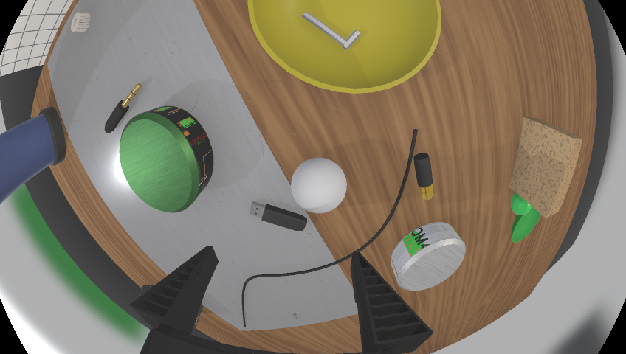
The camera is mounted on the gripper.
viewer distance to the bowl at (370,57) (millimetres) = 121
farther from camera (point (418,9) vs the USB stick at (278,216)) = USB stick at (278,216)
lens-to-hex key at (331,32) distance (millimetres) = 112
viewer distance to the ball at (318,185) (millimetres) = 129
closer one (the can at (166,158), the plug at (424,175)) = can
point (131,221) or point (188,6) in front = point (188,6)
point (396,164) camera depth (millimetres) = 164
